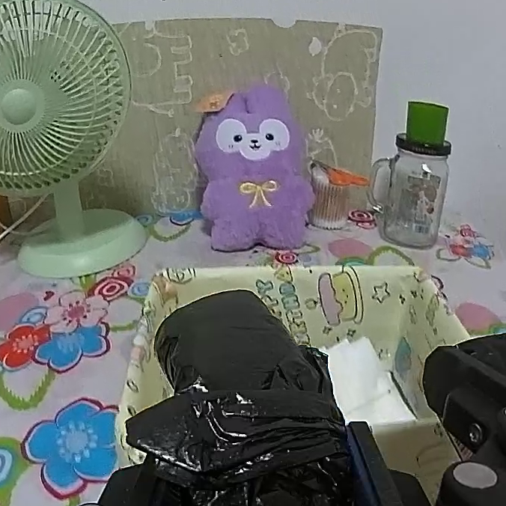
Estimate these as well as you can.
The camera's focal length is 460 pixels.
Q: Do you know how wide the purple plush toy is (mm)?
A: Just about 124 mm.
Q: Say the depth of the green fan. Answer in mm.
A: It's 347 mm away.
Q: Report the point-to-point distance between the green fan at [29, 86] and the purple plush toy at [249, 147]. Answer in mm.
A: They're about 272 mm apart.
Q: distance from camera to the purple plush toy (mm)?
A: Around 533 mm.
